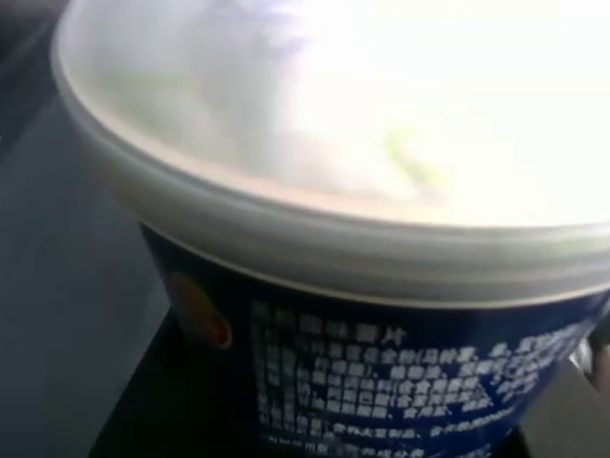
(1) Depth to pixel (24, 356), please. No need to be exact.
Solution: Approx. 27 cm
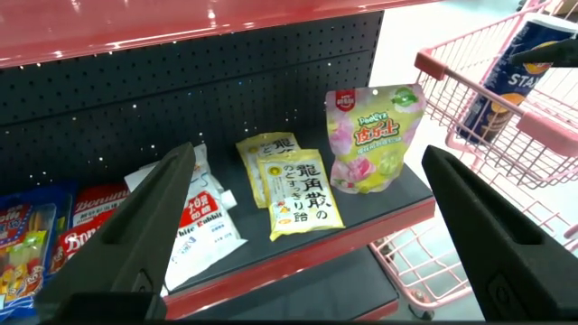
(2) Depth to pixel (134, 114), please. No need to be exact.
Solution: Approx. 55 cm
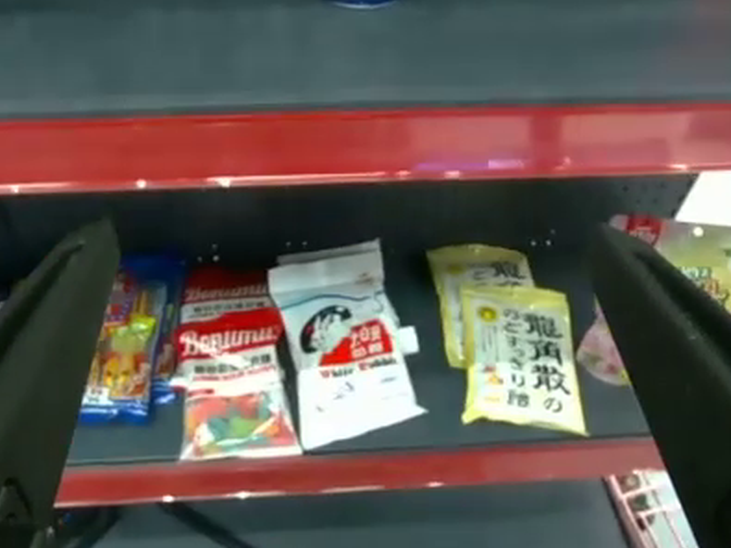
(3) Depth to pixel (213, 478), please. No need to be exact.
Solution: Approx. 63 cm
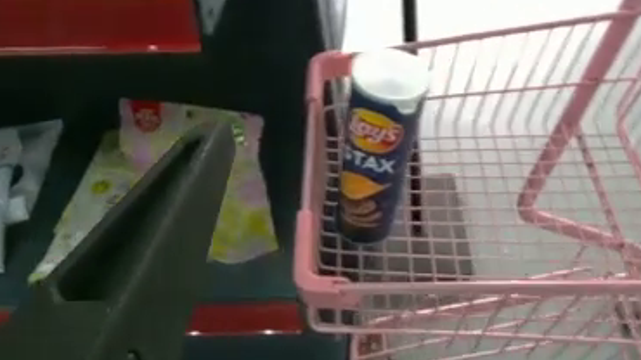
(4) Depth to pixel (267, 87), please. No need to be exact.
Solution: Approx. 83 cm
